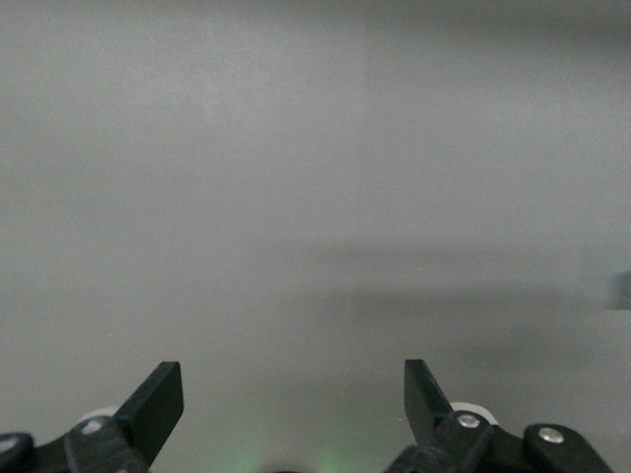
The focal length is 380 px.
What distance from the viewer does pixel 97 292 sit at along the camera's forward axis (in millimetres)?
590

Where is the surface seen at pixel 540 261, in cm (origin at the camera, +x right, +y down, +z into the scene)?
(35.6, 3.3, 60.9)

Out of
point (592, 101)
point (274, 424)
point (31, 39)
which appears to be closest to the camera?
point (31, 39)

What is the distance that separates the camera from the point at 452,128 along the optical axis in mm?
554

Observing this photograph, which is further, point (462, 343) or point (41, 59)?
point (462, 343)

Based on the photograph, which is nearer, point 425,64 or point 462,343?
point 425,64

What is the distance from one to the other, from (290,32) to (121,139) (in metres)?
0.28

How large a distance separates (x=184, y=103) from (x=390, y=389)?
1.828ft

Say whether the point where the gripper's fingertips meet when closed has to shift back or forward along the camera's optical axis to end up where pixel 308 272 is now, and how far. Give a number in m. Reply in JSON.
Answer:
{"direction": "forward", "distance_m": 0.432}

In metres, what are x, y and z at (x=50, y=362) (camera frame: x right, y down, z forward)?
(-0.434, 0.197, 0.614)

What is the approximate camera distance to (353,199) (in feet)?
1.88

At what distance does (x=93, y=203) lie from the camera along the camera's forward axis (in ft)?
1.83

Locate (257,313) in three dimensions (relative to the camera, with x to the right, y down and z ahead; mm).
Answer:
(-97, 117, 609)

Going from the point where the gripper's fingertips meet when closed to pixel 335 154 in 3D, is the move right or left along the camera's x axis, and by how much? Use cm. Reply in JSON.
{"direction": "right", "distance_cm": 3.5}

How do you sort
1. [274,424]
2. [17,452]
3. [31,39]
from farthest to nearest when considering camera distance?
[274,424] → [31,39] → [17,452]

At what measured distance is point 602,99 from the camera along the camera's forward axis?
0.55 m

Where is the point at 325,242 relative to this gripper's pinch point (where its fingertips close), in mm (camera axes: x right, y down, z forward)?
(21, -59, 422)

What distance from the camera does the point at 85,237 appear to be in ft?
1.87

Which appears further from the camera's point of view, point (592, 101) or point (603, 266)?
point (603, 266)

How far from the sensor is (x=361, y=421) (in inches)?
26.17

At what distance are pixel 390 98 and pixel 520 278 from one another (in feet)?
1.16

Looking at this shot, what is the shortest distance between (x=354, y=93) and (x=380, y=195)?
0.495 ft

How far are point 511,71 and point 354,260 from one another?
35.3cm

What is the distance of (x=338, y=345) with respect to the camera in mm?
628

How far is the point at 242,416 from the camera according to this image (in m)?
0.65

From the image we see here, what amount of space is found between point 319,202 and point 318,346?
237mm

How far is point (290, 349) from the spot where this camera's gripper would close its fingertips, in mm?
477
